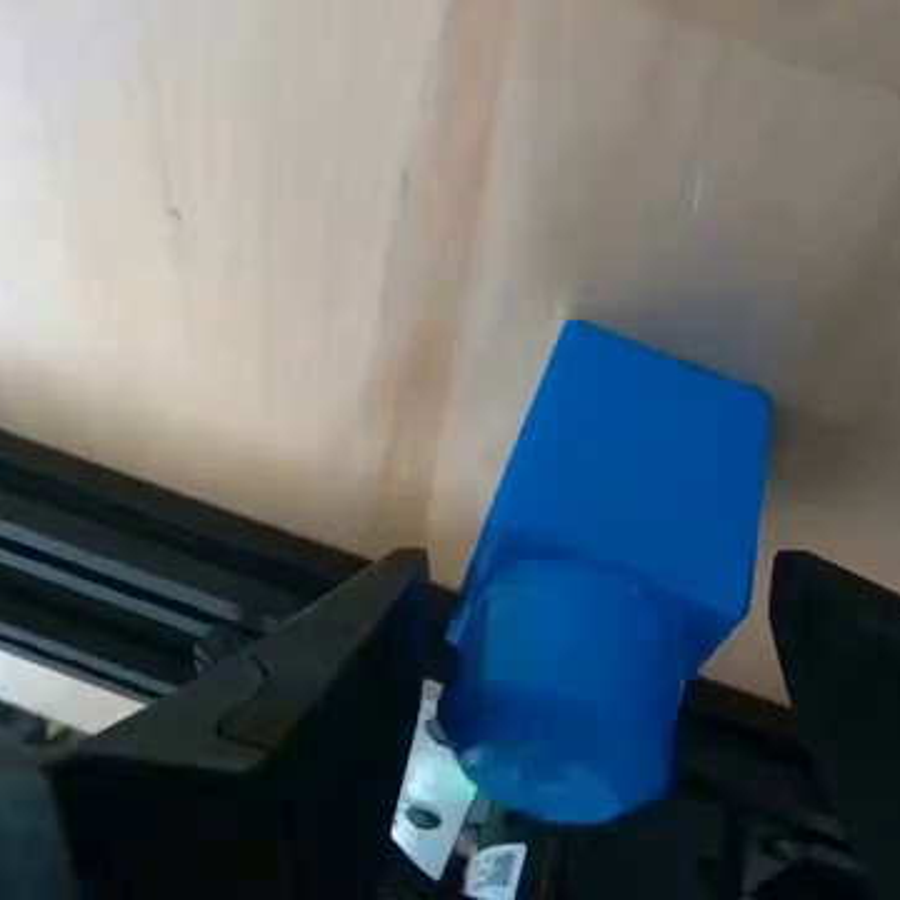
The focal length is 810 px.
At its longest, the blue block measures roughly 2.4 inches.
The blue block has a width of 1.2 inches.
